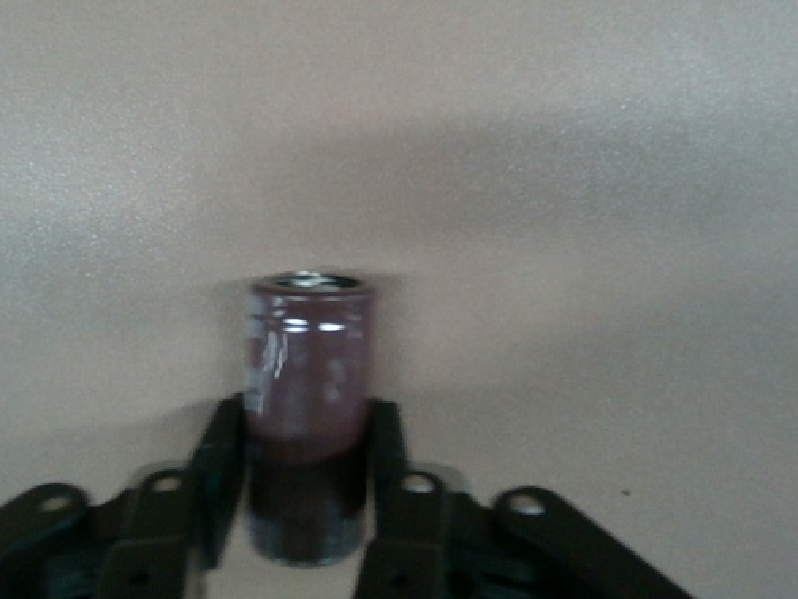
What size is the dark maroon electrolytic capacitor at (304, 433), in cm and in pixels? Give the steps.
Physical size: about 6.7 cm
Edges: (299, 565), (312, 273)
Apparent size = sqrt((312 - 299)^2 + (565 - 273)^2) = 292 px
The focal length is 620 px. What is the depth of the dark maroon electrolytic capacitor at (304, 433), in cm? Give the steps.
Distance = focal length * physical size / apparent size = 620 * 6.7 / 292 = 14.2 cm
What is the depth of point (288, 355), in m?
0.14
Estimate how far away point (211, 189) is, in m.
0.16
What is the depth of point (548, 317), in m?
0.16
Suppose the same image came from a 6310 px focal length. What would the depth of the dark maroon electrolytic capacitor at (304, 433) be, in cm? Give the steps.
Distance = focal length * physical size / apparent size = 6310 * 6.7 / 292 = 144.8 cm
